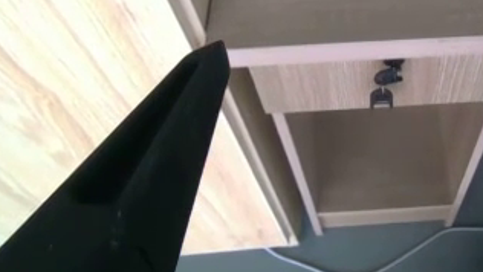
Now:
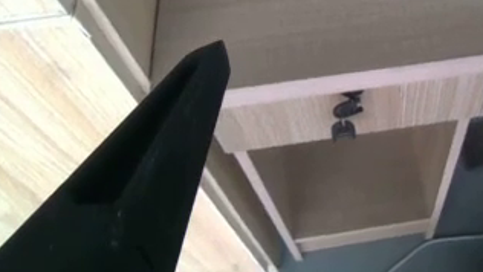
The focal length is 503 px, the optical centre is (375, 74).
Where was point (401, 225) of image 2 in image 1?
[422, 209]
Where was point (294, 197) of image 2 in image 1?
[320, 173]
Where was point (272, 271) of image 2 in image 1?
[293, 242]
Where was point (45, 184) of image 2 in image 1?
[97, 126]
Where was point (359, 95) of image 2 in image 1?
[400, 64]
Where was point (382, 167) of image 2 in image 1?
[409, 151]
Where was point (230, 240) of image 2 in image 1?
[258, 203]
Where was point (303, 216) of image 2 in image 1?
[328, 190]
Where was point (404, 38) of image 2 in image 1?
[448, 12]
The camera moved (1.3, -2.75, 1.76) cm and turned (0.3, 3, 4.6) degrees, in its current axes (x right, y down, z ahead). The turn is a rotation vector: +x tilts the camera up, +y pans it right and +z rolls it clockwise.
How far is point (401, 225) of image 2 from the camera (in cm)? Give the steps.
Match in image 1: (422, 209)
Lens distortion: small
With the camera's turn undone = (422, 209) rotated by (-0.3, -3, -4.6) degrees = (406, 208)
Parallax in y = 208 - 225 = -17 px
Pixels from centre = 208 - 74 = 134 px
Depth = (focal length × move down - pixels from centre × move ahead) / parallax = (503 × (-2.75) - 134 × 1.76) / (-17) = (-1383.25 - 235.84) / (-17) = -1619.09 / (-17) = 95.2 cm
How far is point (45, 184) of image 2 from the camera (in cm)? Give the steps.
Match in image 1: (97, 126)
Lens distortion: small
With the camera's turn undone = (97, 126) rotated by (-0.3, -3, -4.6) degrees = (67, 154)
Parallax in y = 154 - 184 = -30 px
Pixels from centre = 154 - 74 = 80 px
Depth = (focal length × move down - pixels from centre × move ahead) / parallax = (503 × (-2.75) - 80 × 1.76) / (-30) = (-1383.25 - 140.8) / (-30) = -1524.05 / (-30) = 50.8 cm
